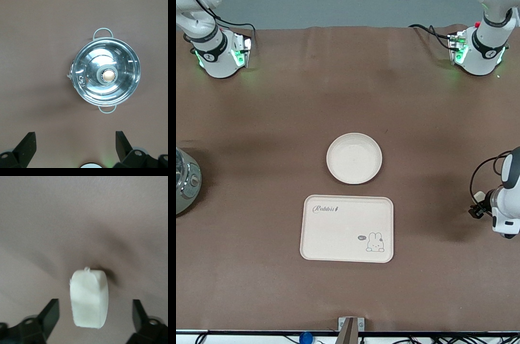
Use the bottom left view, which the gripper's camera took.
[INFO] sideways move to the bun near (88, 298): 5 millimetres left
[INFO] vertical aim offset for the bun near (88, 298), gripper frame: 19 millimetres up
